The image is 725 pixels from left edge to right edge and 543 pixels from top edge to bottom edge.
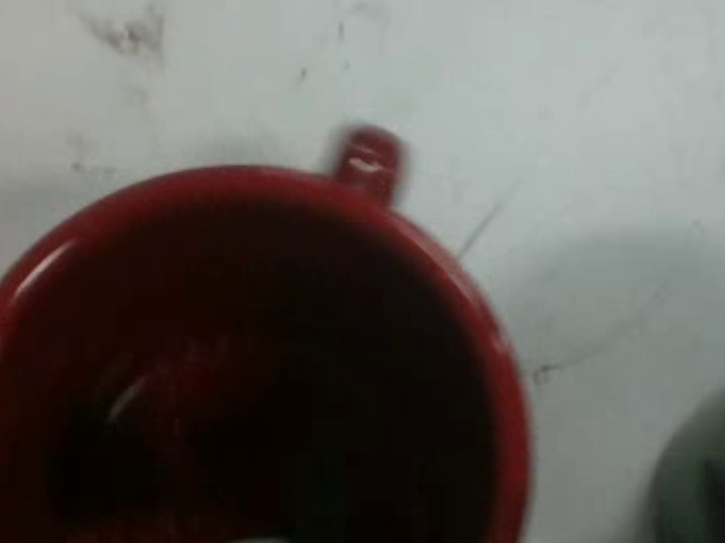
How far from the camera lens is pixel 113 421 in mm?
259

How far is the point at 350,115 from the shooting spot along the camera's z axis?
31.5 cm

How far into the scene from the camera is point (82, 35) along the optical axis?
0.319m

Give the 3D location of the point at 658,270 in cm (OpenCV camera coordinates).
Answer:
(7.2, 0.0, 30.5)

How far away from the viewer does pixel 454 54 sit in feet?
1.053

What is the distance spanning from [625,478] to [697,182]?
7.7 cm

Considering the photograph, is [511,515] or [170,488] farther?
[170,488]

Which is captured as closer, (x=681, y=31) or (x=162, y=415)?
(x=162, y=415)

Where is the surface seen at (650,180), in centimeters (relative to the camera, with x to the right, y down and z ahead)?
(7.2, -2.3, 31.2)

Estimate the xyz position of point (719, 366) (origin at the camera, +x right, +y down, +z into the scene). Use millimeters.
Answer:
(85, 23, 298)

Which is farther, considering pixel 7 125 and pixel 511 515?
pixel 7 125

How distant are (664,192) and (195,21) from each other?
12.7 centimetres

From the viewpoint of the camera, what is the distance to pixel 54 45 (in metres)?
0.318

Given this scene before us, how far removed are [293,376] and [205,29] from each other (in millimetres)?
105

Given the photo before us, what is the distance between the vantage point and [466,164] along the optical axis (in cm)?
31.2

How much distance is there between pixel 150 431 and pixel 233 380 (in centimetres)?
2.1

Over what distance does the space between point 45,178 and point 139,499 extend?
9.3 cm

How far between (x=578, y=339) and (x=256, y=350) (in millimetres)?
82

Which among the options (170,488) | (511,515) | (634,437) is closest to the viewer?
(511,515)

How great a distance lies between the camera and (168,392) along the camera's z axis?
0.262m

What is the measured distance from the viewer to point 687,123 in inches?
12.49

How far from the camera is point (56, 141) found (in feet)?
1.017

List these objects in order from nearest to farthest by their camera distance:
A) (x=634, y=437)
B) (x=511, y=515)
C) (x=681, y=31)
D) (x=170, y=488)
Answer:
(x=511, y=515), (x=170, y=488), (x=634, y=437), (x=681, y=31)
